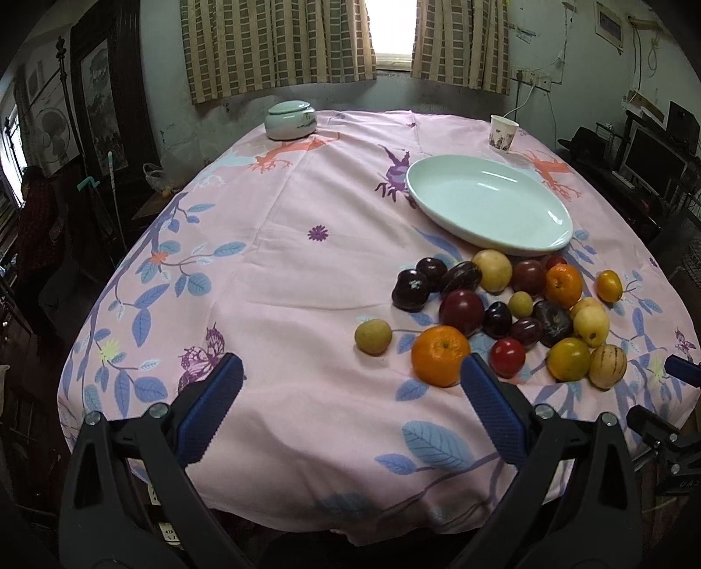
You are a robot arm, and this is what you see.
sensor-to-spot at (520, 251) distance	24.7 centimeters
the spot at (134, 390) camera range	16.3 centimeters
depth at the spot at (486, 435)	13.5 centimeters
range to the spot at (549, 295)	21.8 centimeters
farther-by the spot at (474, 134) vs the spot at (281, 333)	37.9 centimeters
the spot at (520, 251) to the spot at (486, 435) straight line	19.6 centimeters
